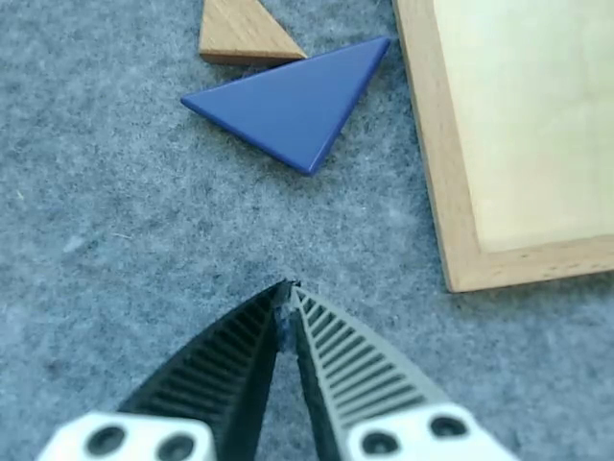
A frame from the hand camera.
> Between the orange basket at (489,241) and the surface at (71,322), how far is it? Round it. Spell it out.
Not visible
> Distance of the blue triangle at (293,101) from the lens? Round it. Spell it out.
Thirteen centimetres
> What is the distance between the small wooden triangle at (245,29) and the surface at (487,142), measured point to point? Round it. Spell it out.
Eight centimetres
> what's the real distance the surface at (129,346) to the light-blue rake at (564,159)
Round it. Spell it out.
Not in this picture
